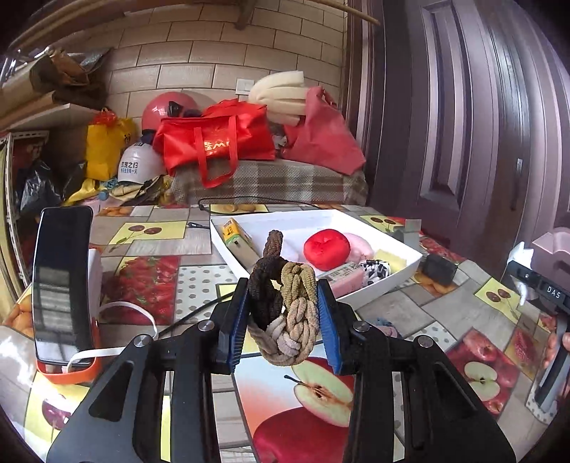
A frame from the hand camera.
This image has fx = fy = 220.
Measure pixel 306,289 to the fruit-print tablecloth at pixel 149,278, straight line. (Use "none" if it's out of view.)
about 24.5 centimeters
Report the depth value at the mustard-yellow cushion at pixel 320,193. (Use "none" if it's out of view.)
none
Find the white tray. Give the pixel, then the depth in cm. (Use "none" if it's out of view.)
388,281, 26.7 centimeters
